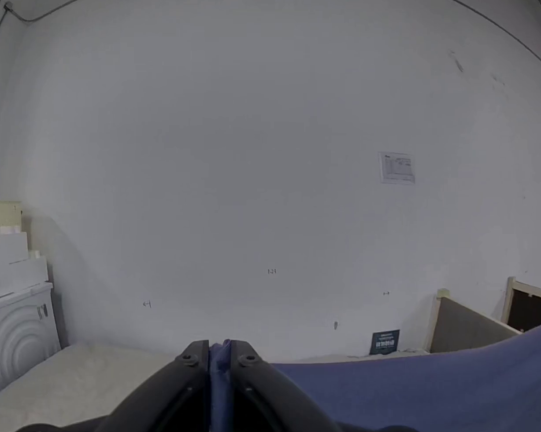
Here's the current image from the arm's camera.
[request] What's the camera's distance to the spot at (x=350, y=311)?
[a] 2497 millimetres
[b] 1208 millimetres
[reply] b
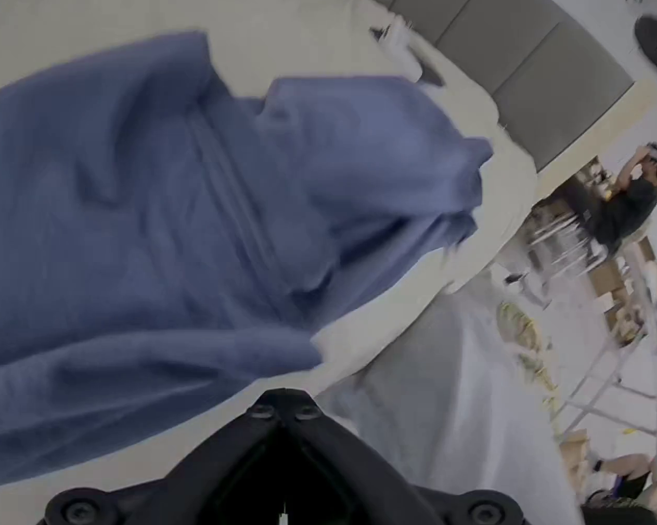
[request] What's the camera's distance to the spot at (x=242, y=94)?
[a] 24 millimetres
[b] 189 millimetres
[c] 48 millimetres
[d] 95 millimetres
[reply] b
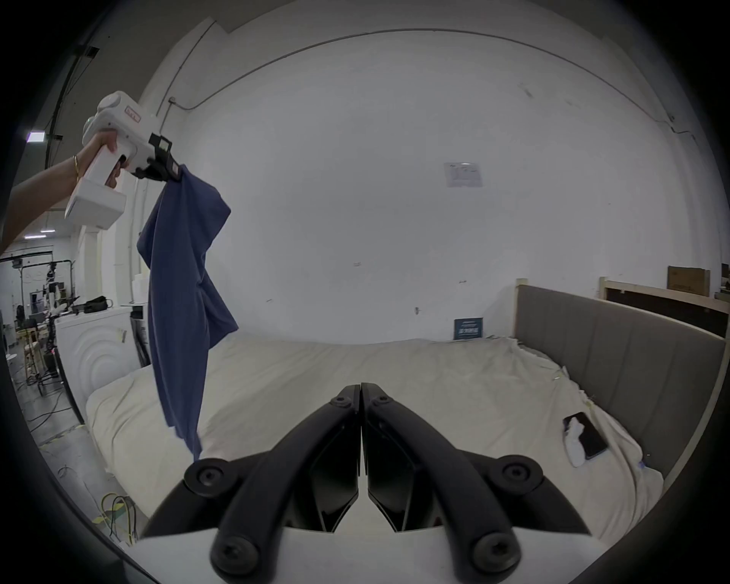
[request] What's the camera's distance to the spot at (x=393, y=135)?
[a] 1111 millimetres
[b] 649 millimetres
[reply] a
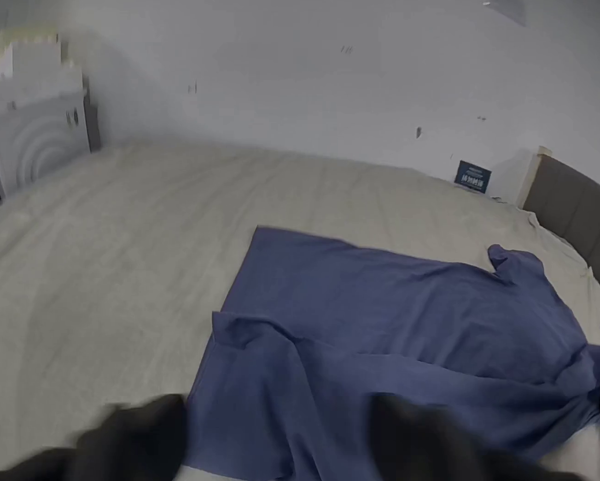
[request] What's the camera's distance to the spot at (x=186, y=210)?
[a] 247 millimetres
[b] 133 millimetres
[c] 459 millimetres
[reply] c
